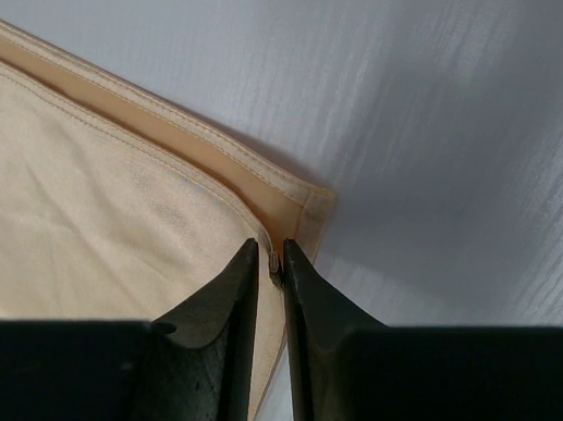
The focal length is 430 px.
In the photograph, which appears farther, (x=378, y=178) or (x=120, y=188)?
(x=120, y=188)

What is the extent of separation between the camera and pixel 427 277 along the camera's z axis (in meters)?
0.143

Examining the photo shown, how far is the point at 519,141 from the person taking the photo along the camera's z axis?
0.115 m

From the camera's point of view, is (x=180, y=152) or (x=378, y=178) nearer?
(x=378, y=178)

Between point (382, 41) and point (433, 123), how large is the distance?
28mm

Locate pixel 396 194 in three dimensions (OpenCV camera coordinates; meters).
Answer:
(0.037, -0.005, 0.137)

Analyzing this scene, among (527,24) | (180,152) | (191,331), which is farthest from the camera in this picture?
(180,152)

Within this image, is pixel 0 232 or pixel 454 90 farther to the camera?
pixel 0 232

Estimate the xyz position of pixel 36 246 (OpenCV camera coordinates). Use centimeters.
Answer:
(-14.1, 2.1, 24.3)

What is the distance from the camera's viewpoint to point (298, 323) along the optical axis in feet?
0.260

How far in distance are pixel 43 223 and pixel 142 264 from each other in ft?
0.234

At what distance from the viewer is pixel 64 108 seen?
0.625ft

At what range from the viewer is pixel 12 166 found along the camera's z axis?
226 mm

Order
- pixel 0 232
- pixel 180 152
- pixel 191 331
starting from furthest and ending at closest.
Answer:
1. pixel 0 232
2. pixel 180 152
3. pixel 191 331

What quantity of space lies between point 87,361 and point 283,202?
12.5 cm

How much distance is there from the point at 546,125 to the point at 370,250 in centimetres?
6.5

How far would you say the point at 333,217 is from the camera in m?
0.151

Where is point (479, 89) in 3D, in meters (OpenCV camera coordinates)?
(0.054, -0.033, 0.115)

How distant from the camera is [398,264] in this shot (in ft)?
0.479

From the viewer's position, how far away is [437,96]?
120 mm

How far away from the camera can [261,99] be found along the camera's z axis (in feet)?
0.479

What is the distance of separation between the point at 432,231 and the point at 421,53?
5.4 cm

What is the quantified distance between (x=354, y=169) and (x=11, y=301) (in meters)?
0.259
